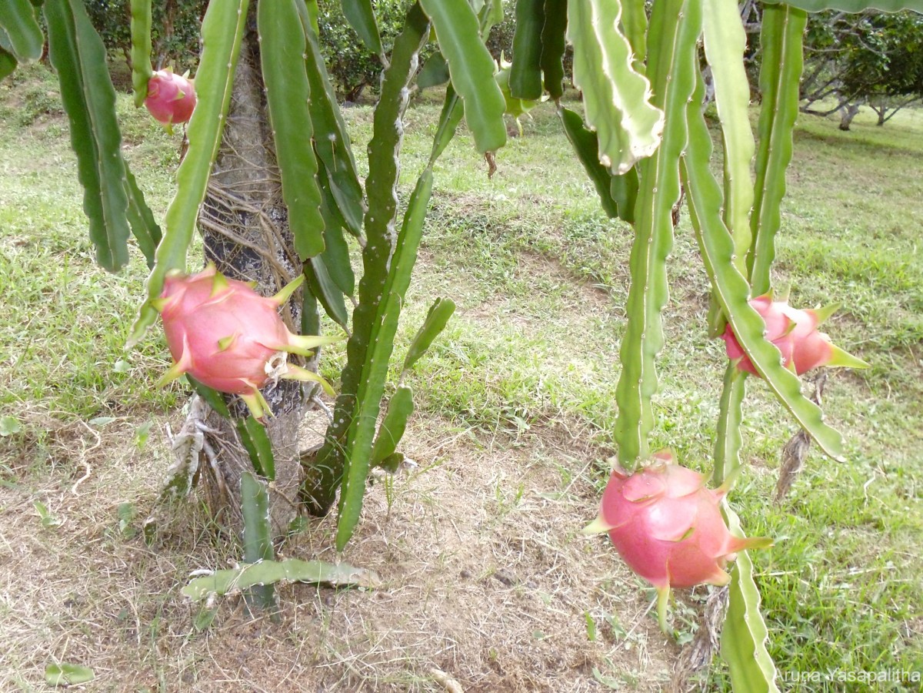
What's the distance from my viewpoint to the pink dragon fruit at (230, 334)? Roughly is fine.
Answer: Looks like 22 inches.
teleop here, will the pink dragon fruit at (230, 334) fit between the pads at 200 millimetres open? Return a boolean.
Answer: True
